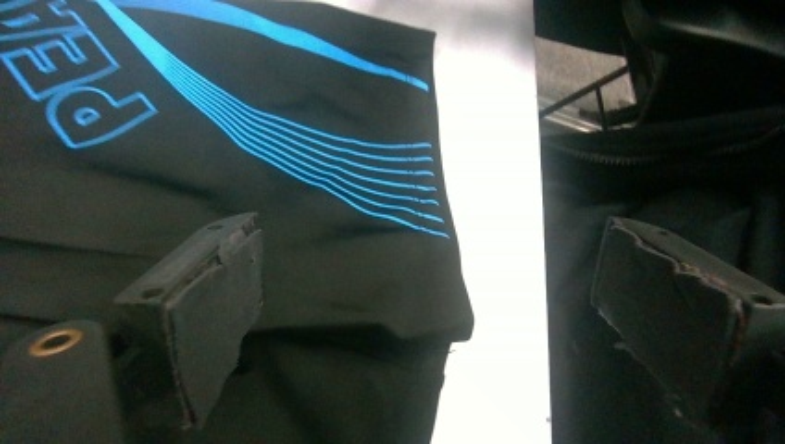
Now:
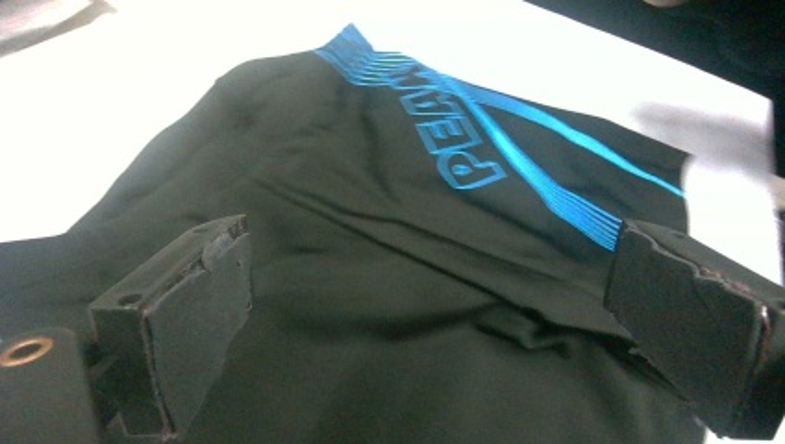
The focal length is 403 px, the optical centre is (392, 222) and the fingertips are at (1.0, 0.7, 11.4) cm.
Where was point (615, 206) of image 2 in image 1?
[337, 120]
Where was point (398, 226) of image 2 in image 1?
out of view
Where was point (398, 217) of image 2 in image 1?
out of view
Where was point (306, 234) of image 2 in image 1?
out of view
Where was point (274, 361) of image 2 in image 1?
out of view
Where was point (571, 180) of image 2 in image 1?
[275, 97]
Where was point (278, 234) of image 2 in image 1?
out of view
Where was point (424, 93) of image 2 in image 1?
[24, 3]
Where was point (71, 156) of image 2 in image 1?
out of view
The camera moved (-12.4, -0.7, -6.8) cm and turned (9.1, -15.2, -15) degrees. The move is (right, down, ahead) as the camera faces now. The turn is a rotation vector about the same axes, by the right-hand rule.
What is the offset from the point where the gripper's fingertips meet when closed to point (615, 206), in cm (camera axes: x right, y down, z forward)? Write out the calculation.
Same point in image 1: (337, 120)
Lens distortion: small
With the camera's turn undone = (337, 120) rotated by (-9.1, 15.2, 15) degrees = (463, 189)
Parallax in x = 463 - 615 = -152 px
Pixels from centre = 463 - 392 = 71 px
Depth = (focal length * move right - pixels from centre * move ahead) / parallax = (403 * (-12.4) - 71 * (-6.8)) / (-152) = (-4997.2 - (-482.8)) / (-152) = -4514.4 / (-152) = 29.7 cm
Right of the camera = (x - centre x) * depth / focal length = (615 - 392) * 29.7 / 403 = 16.4 cm
Down from the camera = (y - centre y) * depth / focal length = (206 - 222) * 29.7 / 403 = -1.2 cm
From the fingertips = (right, down, depth) - fingertips = (16.4, -1.2, 29.7) - (1.0, 0.7, 11.4) = (15.4, -1.9, 18.3) cm
Is that point where the fingertips would close? no
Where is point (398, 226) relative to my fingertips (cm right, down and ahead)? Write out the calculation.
Same point in image 1: out of view, so can't triangulate
Estimated depth ≈ 24.7 cm
Right of the camera = (x - centre x) * depth / focal length = (398 - 392) * 24.7 / 403 = 0.4 cm
Down from the camera = (y - centre y) * depth / focal length = (226 - 222) * 24.7 / 403 = 0.2 cm
From the fingertips = (right, down, depth) - fingertips = (0.4, 0.2, 24.7) - (1.0, 0.7, 11.4) = (-0.6, -0.5, 13.3) cm
Is that point where the fingertips would close? no
